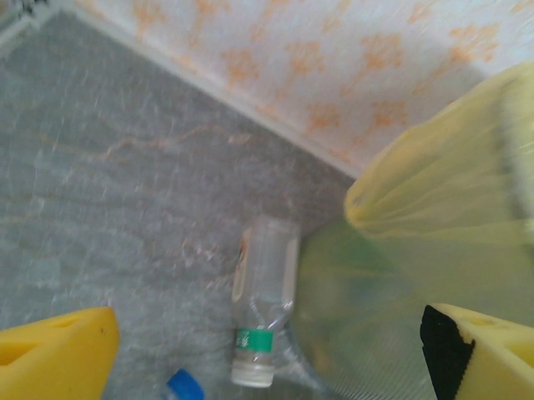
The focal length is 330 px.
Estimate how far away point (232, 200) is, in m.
0.410
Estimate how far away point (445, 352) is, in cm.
8.0
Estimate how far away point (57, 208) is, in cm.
32.0
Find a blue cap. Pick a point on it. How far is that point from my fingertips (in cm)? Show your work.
Where the fingertips would meet: pixel (267, 322), depth ≈ 9.4 cm
Blue cap: pixel (183, 385), depth ≈ 27.1 cm
Ahead = object depth - fingertip depth = 27.1 - 9.4 = 17.7 cm
Right of the fingertips ≈ -6.7 cm
Down from the fingertips ≈ 11.9 cm
Straight-line distance = √(ahead² + right² + down²) = √(17.7² + (-6.7)² + 11.9²) = 22.4 cm
